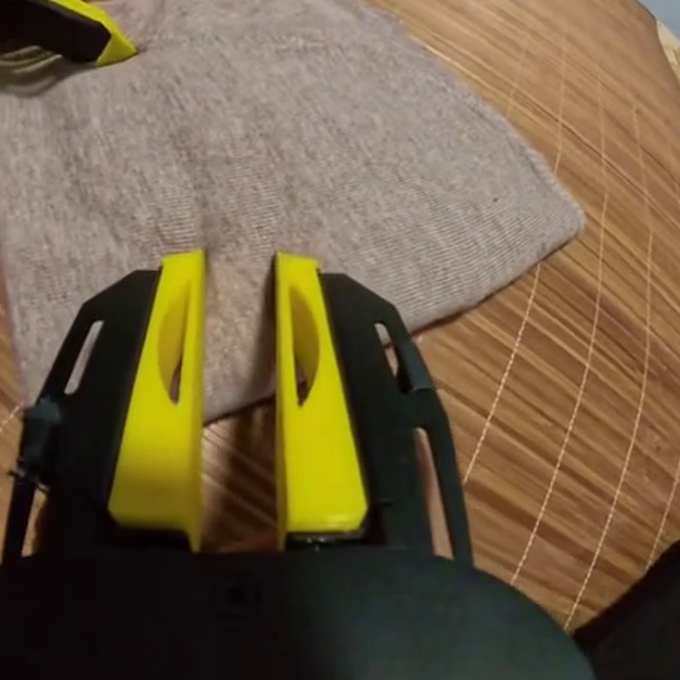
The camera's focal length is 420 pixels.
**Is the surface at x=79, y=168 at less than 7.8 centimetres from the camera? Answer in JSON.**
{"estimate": false}

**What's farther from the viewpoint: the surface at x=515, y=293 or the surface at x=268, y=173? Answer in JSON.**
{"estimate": "surface at x=515, y=293"}

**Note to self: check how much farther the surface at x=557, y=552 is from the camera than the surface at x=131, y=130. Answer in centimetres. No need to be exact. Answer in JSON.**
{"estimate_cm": 5}

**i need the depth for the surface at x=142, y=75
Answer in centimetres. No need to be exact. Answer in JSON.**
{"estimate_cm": 22}

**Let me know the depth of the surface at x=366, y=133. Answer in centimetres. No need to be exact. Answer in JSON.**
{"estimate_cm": 26}

